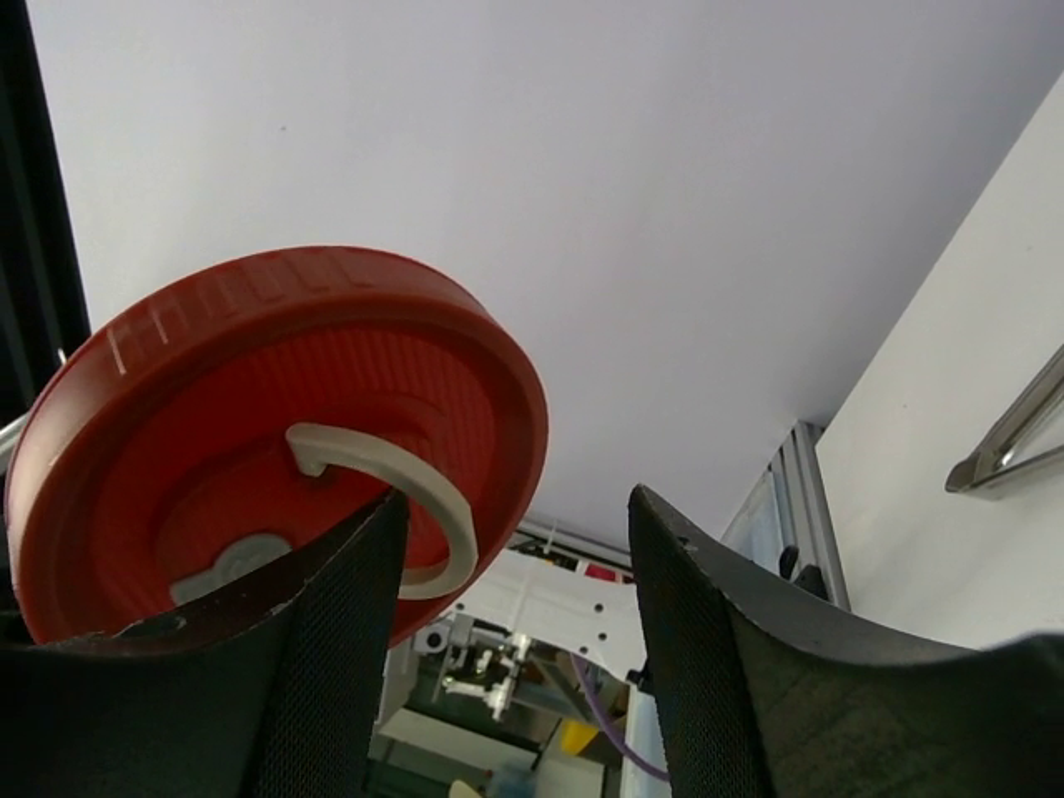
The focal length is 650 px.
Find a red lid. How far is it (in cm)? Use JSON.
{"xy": [153, 461], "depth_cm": 11.6}
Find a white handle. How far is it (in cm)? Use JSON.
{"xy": [320, 444], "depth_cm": 12.6}
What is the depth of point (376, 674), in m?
0.112
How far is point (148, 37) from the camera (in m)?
0.650
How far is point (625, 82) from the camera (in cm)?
58.8
